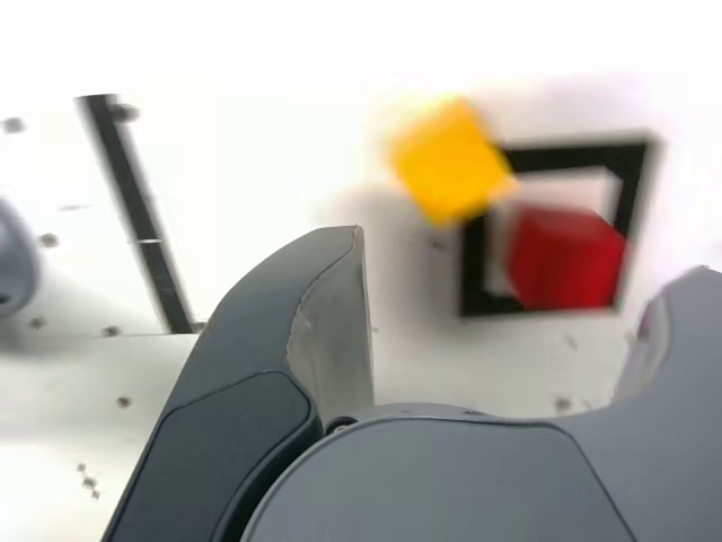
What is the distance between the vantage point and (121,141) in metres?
0.229

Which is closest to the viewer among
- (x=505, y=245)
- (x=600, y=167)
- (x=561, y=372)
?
(x=600, y=167)

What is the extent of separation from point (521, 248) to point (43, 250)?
27.8 centimetres

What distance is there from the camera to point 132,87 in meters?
0.216

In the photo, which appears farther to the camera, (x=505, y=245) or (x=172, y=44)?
(x=505, y=245)

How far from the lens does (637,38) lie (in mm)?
195

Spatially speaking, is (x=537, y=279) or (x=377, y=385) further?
(x=377, y=385)

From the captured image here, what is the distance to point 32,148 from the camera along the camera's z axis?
0.233 metres

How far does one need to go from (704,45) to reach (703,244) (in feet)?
0.342

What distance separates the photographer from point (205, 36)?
203 millimetres

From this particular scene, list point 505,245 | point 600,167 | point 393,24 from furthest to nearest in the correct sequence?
point 505,245 → point 600,167 → point 393,24

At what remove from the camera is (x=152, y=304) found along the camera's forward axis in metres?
0.281

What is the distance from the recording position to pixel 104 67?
0.211 m

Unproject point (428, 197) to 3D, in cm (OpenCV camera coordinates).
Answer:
(3.1, -3.2, 19.2)

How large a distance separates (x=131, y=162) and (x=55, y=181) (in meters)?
0.047

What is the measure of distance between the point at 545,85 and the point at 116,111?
211mm

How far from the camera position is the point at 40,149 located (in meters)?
0.234

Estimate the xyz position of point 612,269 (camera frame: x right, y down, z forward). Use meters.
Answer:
(0.118, -0.001, 0.203)

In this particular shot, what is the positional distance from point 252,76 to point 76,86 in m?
0.089

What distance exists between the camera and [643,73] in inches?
7.92

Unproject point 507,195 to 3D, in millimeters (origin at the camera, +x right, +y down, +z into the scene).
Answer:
(79, -40, 233)

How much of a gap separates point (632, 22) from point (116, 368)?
0.362 meters
